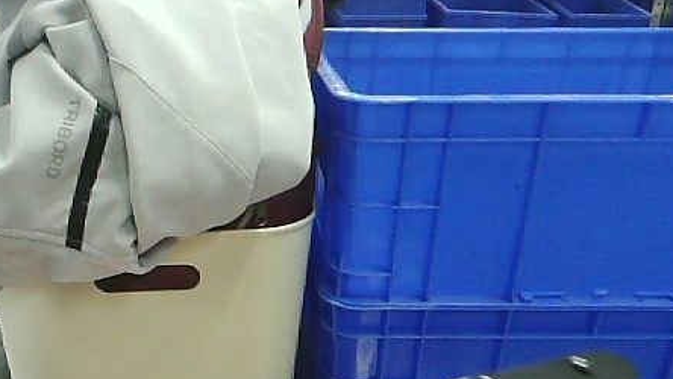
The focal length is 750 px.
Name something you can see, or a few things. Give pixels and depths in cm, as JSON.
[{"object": "cream plastic basket", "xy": [212, 367], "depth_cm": 58.6}, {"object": "grey jacket", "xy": [125, 97], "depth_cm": 41.0}]
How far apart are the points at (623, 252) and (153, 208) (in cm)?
36.7
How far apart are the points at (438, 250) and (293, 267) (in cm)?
11.0
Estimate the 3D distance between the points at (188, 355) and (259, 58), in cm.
22.8
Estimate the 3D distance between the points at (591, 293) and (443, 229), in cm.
13.4
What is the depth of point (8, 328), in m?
0.572
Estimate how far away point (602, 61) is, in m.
0.796
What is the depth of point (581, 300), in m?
0.578
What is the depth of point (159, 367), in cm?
58.3
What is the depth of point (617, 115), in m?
0.520
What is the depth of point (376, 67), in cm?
79.3
